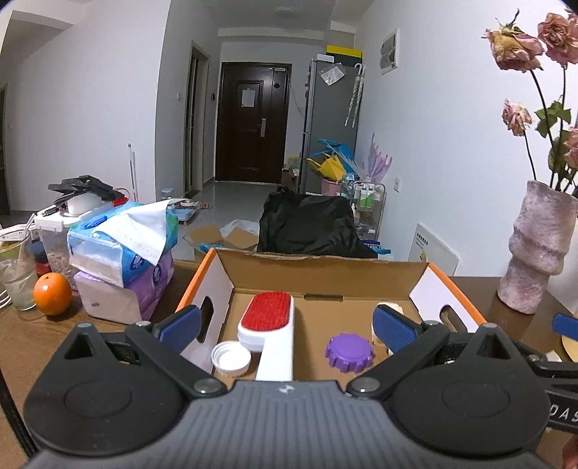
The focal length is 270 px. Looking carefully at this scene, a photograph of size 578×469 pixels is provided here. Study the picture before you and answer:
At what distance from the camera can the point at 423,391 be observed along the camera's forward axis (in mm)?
52

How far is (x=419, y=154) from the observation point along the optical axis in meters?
1.364

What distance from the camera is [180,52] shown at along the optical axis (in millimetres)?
2277

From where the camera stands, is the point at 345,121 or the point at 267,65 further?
the point at 267,65

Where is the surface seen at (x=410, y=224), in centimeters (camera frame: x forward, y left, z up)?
(145.1, -71.1, 9.6)

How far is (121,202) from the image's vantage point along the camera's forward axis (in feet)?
1.253

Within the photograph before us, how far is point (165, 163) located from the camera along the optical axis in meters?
2.569

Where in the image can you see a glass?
(16, 270)

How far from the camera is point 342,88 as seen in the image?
8.156 ft

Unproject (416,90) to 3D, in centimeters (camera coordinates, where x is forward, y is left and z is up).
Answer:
(133.2, -78.7, 91.9)

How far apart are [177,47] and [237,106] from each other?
1954 millimetres

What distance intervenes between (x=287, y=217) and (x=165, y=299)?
1.101 meters

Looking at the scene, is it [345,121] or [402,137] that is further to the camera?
[345,121]

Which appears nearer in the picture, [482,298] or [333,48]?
[482,298]

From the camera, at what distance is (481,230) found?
2.761ft

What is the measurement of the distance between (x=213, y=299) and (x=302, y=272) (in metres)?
0.133

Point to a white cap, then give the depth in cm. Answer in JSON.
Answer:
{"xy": [231, 358], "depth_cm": 25.6}

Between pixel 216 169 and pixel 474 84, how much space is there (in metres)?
4.282

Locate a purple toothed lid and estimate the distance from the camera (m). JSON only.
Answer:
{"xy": [348, 352], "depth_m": 0.272}

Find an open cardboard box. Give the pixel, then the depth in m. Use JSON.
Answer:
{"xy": [324, 270], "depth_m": 0.383}

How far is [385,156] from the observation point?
6.215ft
